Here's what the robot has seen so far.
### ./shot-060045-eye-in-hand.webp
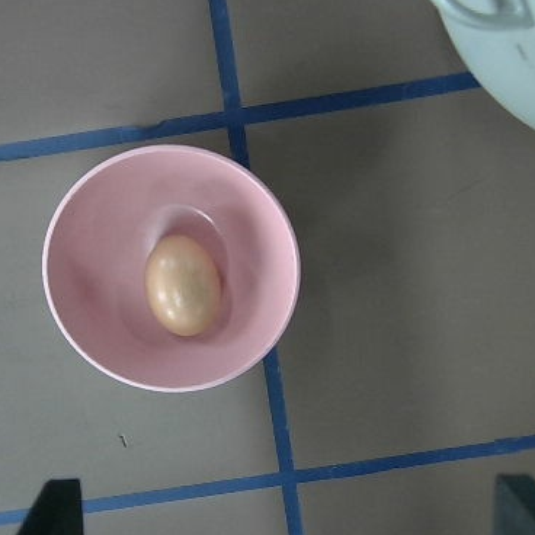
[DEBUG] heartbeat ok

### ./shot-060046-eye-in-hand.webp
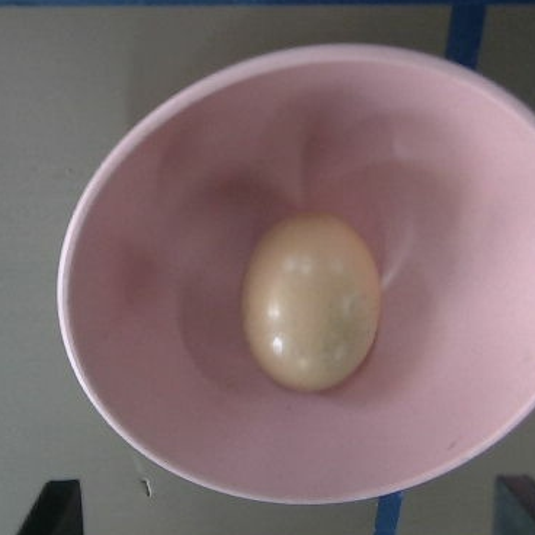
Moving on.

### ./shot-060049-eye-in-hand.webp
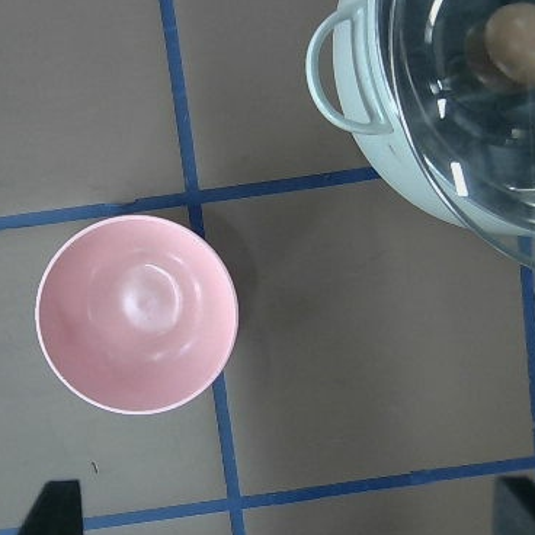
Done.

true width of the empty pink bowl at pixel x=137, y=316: 135 millimetres
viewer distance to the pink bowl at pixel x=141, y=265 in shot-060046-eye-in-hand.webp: 199 millimetres
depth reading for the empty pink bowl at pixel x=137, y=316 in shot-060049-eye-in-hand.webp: 495 millimetres
